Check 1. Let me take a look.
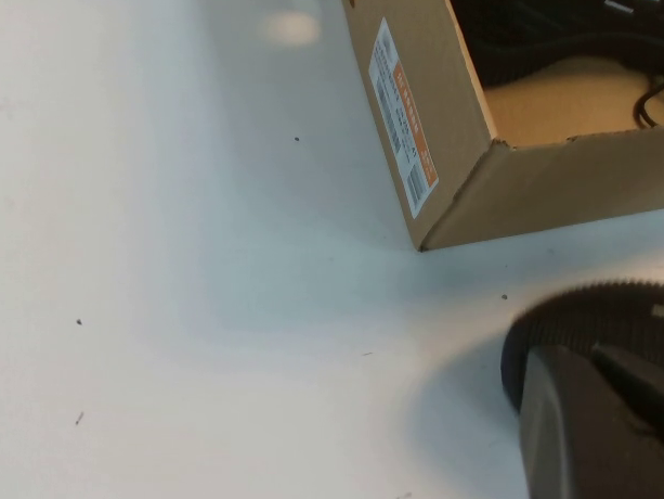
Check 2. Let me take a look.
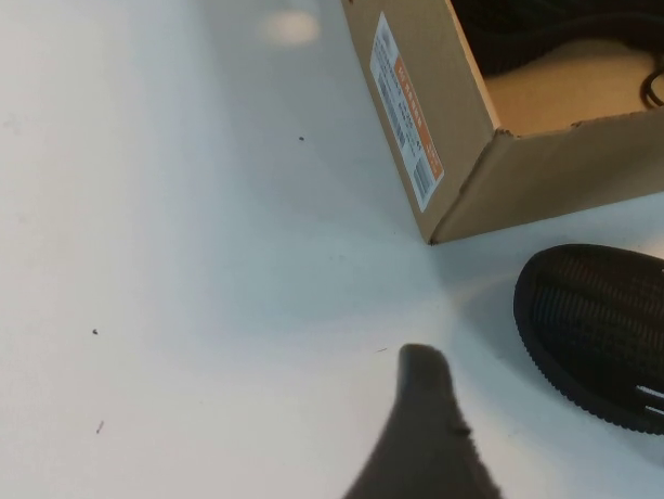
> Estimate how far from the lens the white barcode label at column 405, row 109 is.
Approx. 369 millimetres
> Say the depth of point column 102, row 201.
Approx. 382 millimetres
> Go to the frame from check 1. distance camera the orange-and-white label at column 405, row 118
Approx. 365 millimetres
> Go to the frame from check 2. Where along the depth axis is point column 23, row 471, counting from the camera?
Approx. 323 millimetres
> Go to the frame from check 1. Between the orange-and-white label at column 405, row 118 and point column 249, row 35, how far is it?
Approx. 137 millimetres
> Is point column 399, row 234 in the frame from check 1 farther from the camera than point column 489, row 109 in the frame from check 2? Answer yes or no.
Yes
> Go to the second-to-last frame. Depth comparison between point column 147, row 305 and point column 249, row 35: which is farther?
Point column 249, row 35
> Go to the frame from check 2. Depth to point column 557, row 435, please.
Approx. 359 millimetres
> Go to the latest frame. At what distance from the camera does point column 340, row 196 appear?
Approx. 400 millimetres
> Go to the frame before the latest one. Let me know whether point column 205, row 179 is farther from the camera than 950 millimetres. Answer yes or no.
No
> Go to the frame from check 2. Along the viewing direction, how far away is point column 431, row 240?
Approx. 389 millimetres
